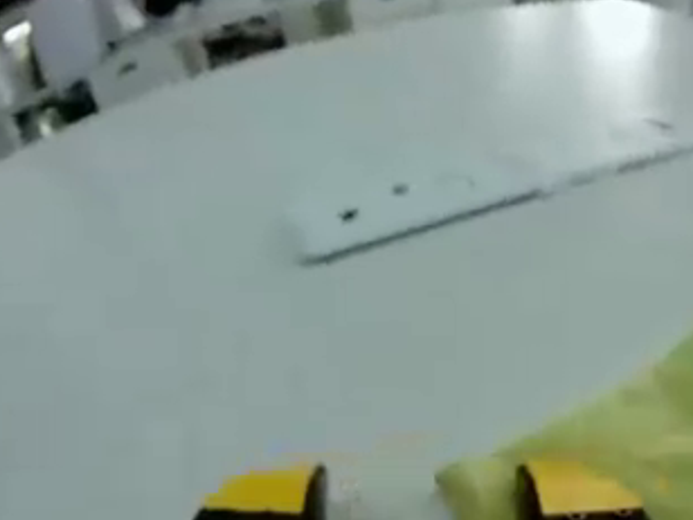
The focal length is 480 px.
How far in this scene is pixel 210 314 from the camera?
211mm

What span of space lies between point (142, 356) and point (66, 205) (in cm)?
26.7

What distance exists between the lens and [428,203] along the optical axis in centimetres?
24.2

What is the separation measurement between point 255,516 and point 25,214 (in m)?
0.452

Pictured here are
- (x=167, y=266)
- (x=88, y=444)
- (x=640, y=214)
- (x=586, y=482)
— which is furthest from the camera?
(x=167, y=266)

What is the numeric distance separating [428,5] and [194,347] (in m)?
2.113

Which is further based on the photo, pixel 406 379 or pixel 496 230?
pixel 496 230

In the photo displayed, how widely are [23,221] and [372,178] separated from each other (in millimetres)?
349

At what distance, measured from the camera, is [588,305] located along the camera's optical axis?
0.538ft

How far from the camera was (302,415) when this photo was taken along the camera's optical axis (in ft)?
0.510

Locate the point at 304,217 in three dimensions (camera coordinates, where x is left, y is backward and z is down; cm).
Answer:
(2.3, -25.9, -2.3)

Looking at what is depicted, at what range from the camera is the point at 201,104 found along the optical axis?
0.537 m

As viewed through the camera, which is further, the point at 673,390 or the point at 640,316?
the point at 640,316

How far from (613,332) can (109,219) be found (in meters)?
0.332

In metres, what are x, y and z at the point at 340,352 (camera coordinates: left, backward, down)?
(0.002, -0.175, 0.034)

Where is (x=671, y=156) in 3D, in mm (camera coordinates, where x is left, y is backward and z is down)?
(-196, -239, -66)

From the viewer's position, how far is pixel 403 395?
0.153 m

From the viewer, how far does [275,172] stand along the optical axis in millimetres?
320

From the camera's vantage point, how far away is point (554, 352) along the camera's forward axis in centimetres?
15.1

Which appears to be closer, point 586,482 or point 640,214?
point 586,482

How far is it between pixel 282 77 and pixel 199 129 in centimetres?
15.0

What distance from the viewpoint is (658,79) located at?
352 millimetres

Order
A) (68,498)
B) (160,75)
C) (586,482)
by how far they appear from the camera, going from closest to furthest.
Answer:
1. (586,482)
2. (68,498)
3. (160,75)
